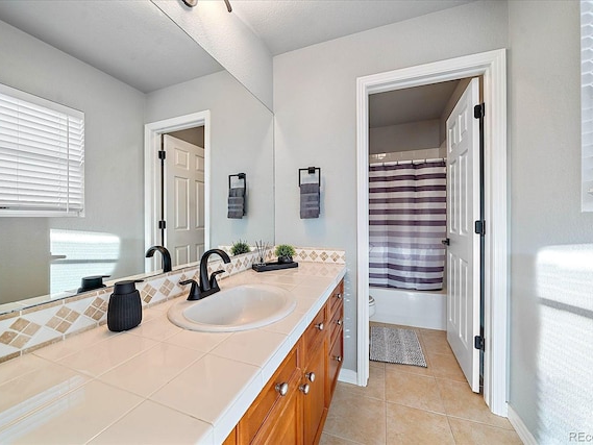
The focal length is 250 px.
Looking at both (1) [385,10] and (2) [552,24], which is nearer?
(2) [552,24]

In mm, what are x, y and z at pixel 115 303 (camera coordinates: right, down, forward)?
(-529, 237, 753)

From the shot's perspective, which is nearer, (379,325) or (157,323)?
(157,323)

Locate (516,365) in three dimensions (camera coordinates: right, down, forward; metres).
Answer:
(1.21, 0.78, 1.36)

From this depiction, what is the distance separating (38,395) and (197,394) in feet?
1.01

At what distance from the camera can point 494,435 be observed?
131 centimetres

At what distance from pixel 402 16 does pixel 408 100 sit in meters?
1.19

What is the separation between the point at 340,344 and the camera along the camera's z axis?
5.24 feet

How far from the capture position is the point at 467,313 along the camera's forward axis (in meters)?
1.70

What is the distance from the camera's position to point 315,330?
41.4 inches

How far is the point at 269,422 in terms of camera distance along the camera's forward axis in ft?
2.17

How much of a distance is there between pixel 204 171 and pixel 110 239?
62 cm

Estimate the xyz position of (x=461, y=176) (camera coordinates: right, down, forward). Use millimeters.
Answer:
(1209, -336, 1828)

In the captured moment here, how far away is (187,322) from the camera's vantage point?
0.80m

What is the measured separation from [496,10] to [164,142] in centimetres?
196

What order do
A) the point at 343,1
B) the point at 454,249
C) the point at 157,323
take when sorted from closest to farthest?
the point at 157,323, the point at 343,1, the point at 454,249

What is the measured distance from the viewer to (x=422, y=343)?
2230 mm

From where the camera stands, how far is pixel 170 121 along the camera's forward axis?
3.72ft

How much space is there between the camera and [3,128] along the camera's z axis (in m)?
0.64

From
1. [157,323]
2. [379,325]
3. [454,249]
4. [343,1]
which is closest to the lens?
[157,323]

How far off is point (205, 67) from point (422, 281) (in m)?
2.75

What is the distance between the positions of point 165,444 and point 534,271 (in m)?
1.59

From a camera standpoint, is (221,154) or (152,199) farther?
(221,154)
